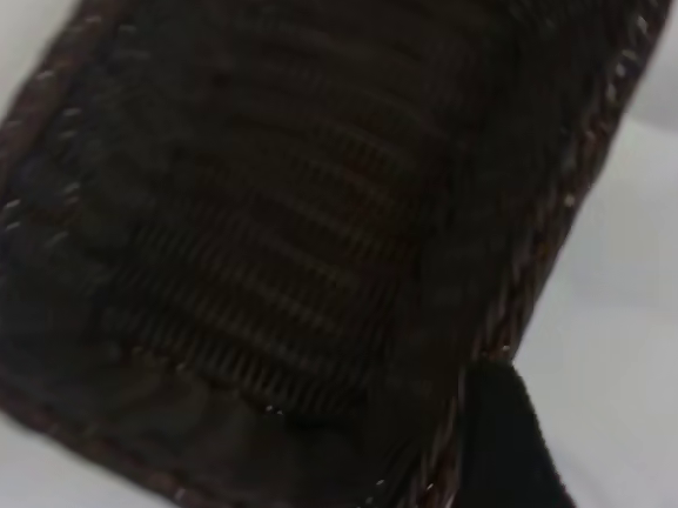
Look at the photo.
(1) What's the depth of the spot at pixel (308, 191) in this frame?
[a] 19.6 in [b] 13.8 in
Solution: b
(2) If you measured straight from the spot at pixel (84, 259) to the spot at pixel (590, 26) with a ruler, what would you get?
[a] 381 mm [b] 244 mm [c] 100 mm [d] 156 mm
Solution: b
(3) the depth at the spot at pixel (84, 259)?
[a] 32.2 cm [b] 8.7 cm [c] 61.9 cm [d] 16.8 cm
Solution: a
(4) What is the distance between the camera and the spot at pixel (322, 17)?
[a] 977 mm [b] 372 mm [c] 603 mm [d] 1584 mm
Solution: b
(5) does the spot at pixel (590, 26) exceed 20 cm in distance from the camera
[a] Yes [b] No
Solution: a
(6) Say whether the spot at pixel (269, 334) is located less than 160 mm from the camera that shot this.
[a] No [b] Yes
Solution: a
